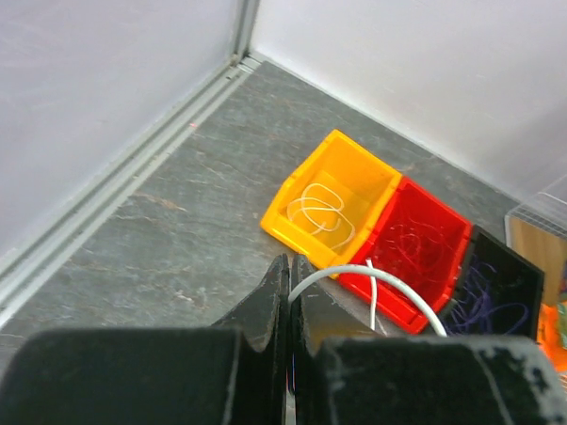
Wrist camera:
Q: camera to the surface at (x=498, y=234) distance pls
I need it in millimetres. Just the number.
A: 627
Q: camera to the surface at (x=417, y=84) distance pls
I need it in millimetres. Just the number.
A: 653
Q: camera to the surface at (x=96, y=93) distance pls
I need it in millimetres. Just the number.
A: 443
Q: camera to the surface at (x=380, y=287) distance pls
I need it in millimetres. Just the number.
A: 446
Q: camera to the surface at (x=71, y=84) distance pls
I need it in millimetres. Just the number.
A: 397
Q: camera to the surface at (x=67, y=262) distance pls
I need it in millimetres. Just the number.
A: 412
